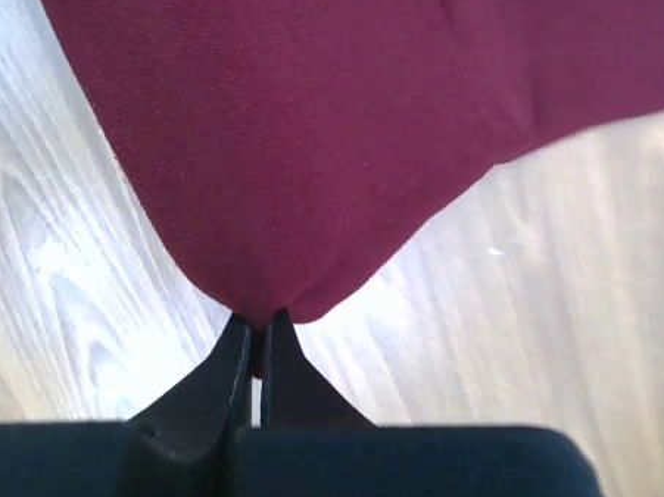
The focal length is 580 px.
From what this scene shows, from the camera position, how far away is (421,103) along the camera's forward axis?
0.807 feet

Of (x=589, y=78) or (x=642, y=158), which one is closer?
(x=589, y=78)

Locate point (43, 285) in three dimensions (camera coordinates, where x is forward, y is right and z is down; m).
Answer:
(0.241, -0.125, 0.016)

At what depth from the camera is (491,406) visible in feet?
1.03

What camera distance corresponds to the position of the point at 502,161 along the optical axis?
269 millimetres

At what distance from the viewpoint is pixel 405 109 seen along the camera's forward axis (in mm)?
245

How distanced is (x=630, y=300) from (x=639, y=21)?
139mm

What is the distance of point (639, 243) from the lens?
1.003ft

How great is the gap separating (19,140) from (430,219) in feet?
0.59

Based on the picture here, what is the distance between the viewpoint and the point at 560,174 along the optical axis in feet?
0.93

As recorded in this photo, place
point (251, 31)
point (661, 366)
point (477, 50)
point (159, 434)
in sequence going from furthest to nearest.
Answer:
1. point (661, 366)
2. point (477, 50)
3. point (251, 31)
4. point (159, 434)

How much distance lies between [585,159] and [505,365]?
110 millimetres

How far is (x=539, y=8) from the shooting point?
9.74 inches

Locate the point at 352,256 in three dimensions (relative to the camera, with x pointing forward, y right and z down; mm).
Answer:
(252, 8, 3)

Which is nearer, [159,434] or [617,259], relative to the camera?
[159,434]

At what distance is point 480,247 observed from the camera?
285 mm

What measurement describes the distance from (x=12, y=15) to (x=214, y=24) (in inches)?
3.12

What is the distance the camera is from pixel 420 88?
244 millimetres

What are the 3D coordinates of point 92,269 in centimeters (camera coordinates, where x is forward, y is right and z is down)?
(24.5, -10.4, 0.9)

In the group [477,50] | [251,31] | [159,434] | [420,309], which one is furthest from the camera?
[420,309]

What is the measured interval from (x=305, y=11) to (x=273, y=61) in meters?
0.02

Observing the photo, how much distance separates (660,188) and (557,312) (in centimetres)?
7.9

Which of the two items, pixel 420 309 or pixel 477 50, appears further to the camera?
pixel 420 309
